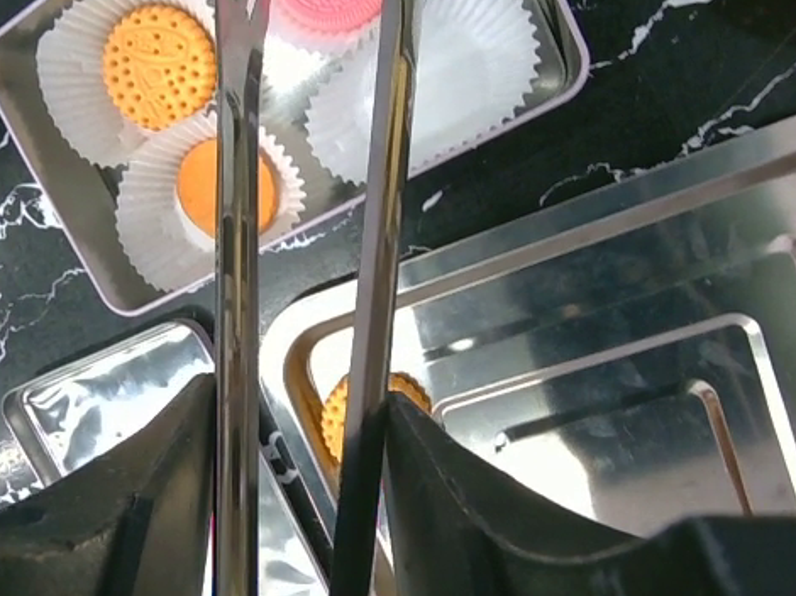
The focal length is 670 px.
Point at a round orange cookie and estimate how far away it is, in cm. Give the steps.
Location: (158, 51)
Opposite edges: (132, 11), (185, 117)
Apparent span = √((185 - 132)² + (117 - 11)²) = 119 px
True span ≈ 4.5 cm
Depth = focal length · true span / apparent span = 670 · 4.5 / 119 = 25.3 cm
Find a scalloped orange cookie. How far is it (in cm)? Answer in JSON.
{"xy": [195, 187], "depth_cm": 27.6}
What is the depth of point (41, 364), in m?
0.33
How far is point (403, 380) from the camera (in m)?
0.28
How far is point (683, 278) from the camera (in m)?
0.25
